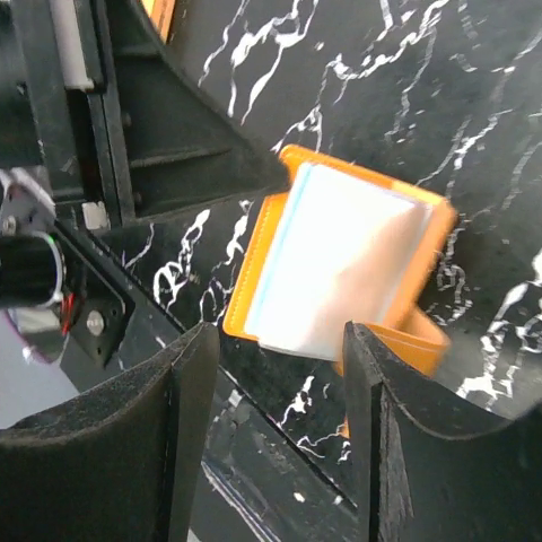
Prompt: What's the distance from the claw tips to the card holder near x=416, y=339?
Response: 4.4 inches from the fingertips.

